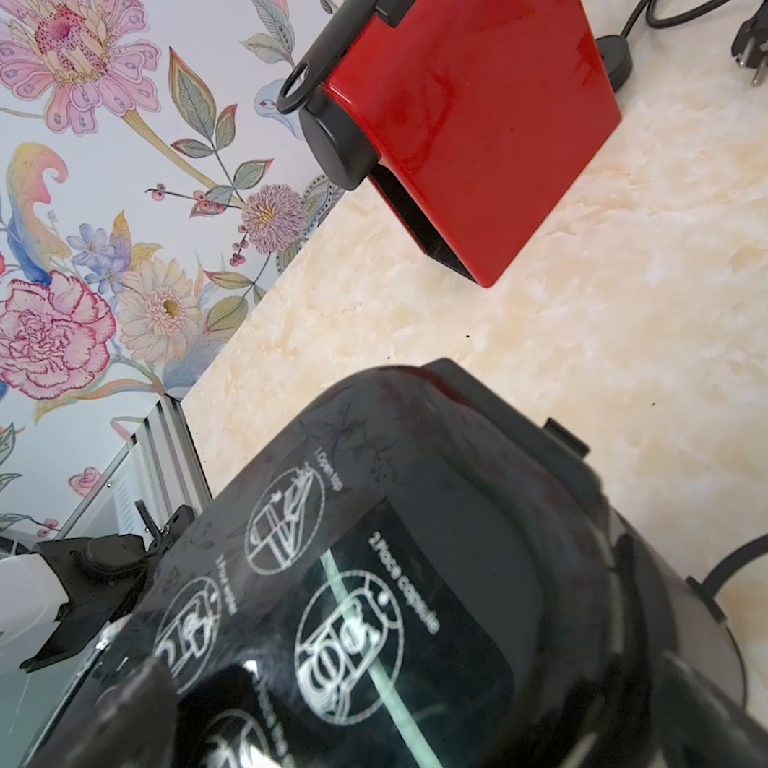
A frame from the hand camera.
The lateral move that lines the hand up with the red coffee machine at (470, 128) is 3.9 centimetres to the right.
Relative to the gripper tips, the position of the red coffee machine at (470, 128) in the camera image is higher.
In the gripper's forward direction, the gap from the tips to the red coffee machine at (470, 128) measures 34.3 centimetres.
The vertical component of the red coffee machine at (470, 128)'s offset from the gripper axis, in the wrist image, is 10.5 centimetres up.
